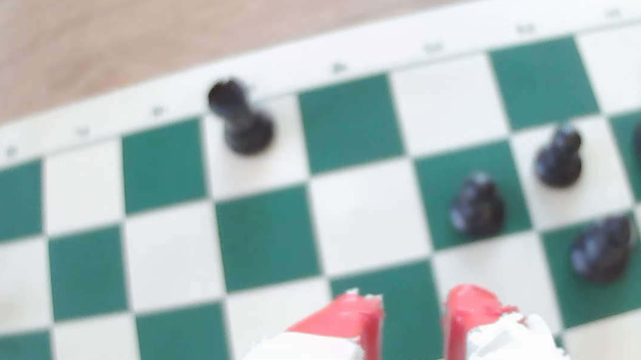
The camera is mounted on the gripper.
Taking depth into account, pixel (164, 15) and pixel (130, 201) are 87 mm apart.
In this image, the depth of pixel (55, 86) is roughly 311 mm.
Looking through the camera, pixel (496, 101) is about 271 mm away.
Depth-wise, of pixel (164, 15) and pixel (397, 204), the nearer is pixel (397, 204).
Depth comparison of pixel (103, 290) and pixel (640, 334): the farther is pixel (103, 290).
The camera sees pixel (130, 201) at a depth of 283 mm.
